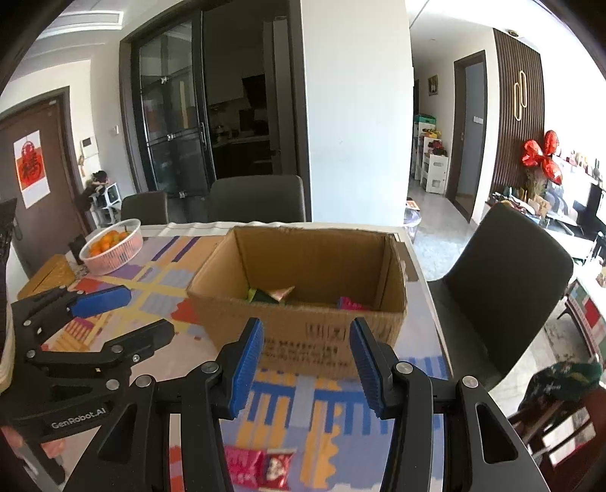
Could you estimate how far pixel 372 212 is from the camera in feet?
4.629

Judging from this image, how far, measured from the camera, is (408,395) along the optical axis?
0.061 m

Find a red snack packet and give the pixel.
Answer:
[278,467]

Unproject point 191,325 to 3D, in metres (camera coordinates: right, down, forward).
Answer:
(-0.209, 0.118, 0.378)

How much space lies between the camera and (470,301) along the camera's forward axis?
60.6 centimetres

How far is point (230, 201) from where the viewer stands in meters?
0.801

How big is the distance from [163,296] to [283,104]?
1355mm

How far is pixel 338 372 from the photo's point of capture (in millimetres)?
271

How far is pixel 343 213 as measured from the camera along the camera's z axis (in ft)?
4.741

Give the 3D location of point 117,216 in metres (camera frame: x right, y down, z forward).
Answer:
(-1.772, -0.413, 1.631)

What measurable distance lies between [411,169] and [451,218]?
5.350 feet

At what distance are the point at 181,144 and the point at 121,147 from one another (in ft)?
2.184

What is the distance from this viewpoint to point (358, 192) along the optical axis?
4.434ft

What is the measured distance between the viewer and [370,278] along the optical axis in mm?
350

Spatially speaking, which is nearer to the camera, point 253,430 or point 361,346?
point 361,346

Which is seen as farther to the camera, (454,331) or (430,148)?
(430,148)

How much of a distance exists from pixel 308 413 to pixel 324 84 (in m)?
1.379

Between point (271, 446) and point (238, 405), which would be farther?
point (271, 446)
